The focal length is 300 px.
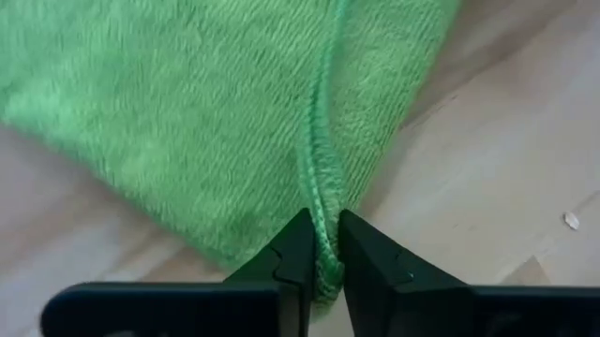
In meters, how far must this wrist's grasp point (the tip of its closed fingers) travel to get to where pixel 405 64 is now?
0.064

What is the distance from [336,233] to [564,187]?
4.33 inches

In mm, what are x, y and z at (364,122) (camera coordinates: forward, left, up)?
(107, -22, 17)

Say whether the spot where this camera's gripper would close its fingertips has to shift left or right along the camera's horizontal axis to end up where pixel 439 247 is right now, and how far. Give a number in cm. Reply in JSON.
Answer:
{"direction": "right", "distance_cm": 4.8}

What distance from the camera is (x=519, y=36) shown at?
127 mm

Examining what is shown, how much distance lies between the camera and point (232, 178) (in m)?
0.103

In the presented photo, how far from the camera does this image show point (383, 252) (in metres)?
0.072

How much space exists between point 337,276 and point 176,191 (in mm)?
59

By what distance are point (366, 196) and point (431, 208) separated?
29 millimetres

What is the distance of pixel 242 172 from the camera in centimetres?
10.3

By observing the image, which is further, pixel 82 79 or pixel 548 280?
pixel 548 280

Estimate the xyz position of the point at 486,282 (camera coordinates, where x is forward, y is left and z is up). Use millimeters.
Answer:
(131, -80, -48)

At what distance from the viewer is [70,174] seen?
0.107m

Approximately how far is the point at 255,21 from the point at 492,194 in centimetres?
11.7

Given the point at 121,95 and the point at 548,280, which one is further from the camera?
the point at 548,280

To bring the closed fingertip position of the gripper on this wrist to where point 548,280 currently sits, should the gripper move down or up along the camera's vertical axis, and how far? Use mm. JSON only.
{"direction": "down", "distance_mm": 29}

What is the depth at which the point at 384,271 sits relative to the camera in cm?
6.3

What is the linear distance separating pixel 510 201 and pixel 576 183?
3.1 cm

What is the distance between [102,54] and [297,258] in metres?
0.094

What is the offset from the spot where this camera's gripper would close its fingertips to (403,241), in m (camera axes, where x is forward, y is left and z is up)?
(0.017, -0.032, -0.011)

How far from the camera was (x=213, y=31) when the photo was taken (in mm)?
100

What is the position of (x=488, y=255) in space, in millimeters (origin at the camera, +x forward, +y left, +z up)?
(130, -81, -36)

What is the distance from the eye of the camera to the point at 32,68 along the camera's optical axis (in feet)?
0.326

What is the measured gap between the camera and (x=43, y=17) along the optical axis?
102mm
